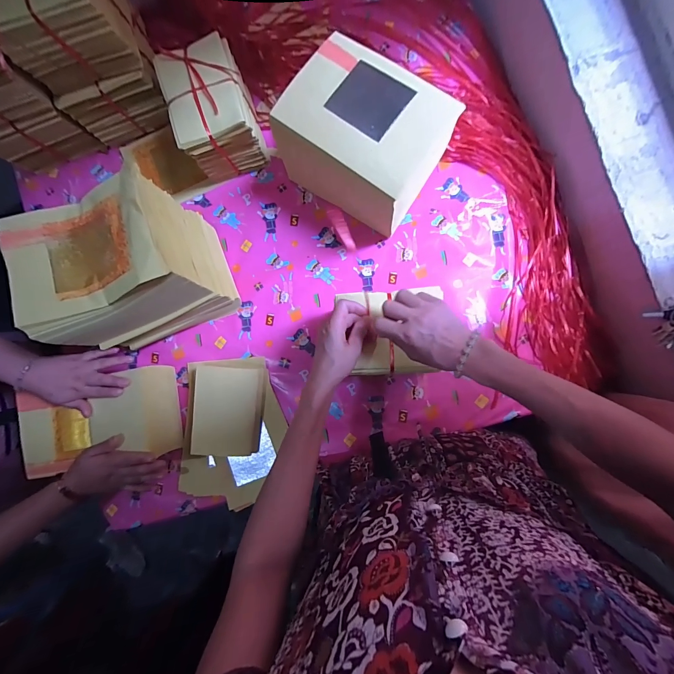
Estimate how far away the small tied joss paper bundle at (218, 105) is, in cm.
60.3
